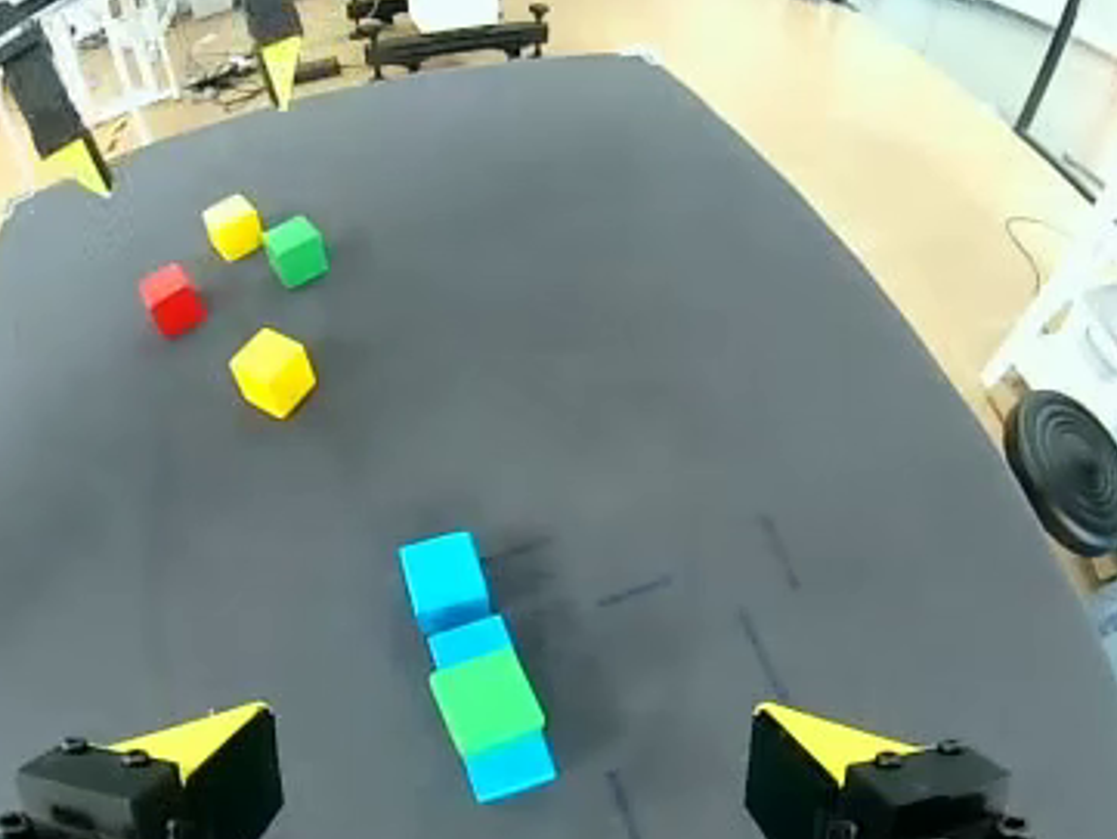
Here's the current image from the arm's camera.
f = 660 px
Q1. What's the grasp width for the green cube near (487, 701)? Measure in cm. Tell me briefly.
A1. roughly 3.0 cm

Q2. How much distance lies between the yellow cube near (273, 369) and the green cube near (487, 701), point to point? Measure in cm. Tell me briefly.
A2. ~20.2 cm

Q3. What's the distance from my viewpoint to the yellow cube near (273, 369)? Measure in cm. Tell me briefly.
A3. Estimated at 30.9 cm.

